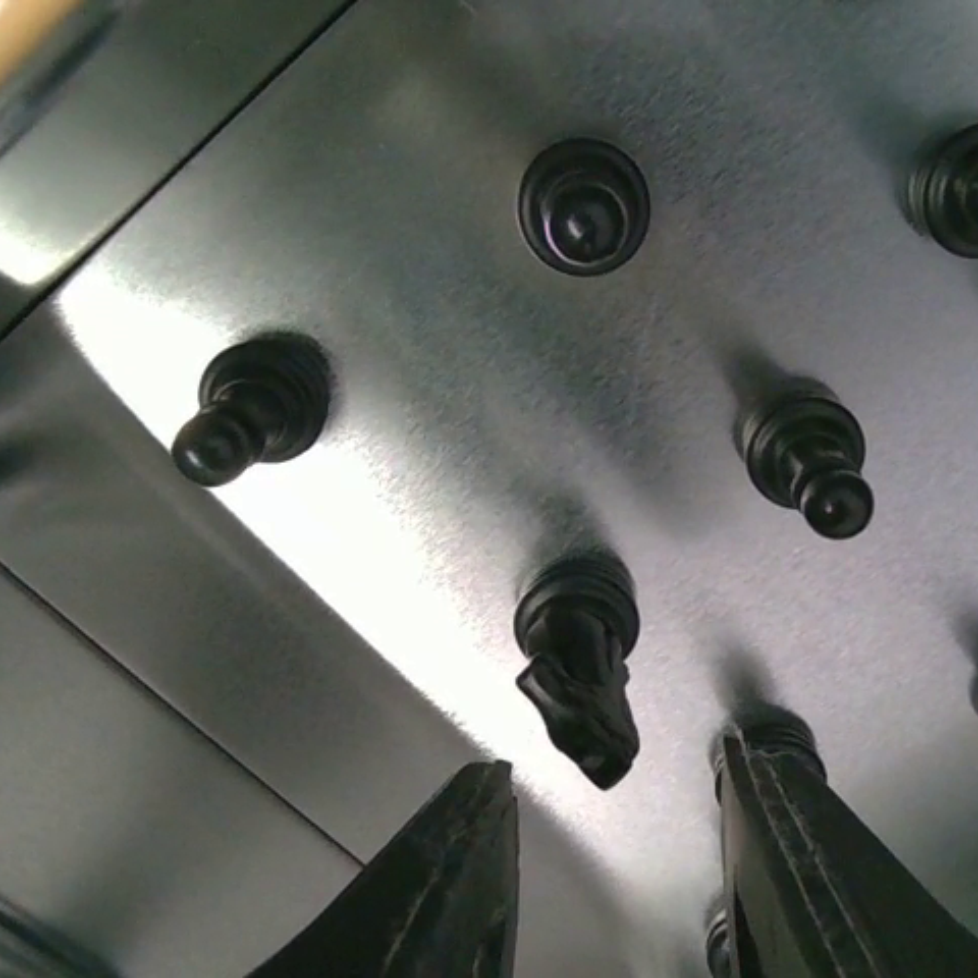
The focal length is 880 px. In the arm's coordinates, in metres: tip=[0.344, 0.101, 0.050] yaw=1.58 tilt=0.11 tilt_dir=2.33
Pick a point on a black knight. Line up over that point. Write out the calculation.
Black knight: pixel (579, 663)
Going straight down, the gripper lands at: (633, 755)
Error right in the image ≈ -0.006 m
Error up in the image ≈ 0.007 m
Image right, in the arm's axes = (cos(yaw), sin(yaw)) = (cos(1.58), sin(1.58)) = (-0.009, 1.000)
Image up, in the arm's axes = (-sin(yaw), cos(yaw)) = (-1.000, -0.009)
Move = error right × image right + error up × image up = -0.006 × (-0.009, 1.000) + 0.007 × (-1.000, -0.009) = (-0.007, -0.006) m
Target = tip + move = (0.344, 0.101) + (-0.007, -0.006) = (0.337, 0.095) m
Distance to move = √((-0.007)² + (-0.006)²) = 0.009 m
Lined up before the move (within 0.02 m)? 0.009 < 0.02, so yes
